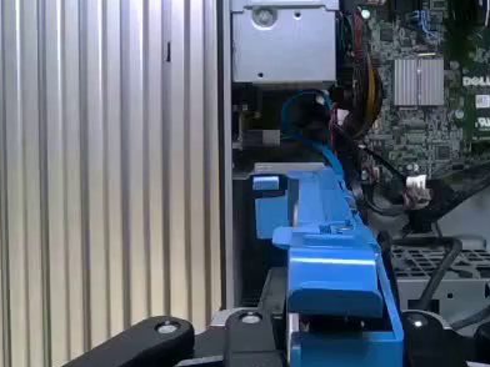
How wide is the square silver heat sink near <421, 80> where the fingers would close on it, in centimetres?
4.3 cm
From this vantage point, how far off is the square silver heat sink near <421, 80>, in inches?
17.1 in
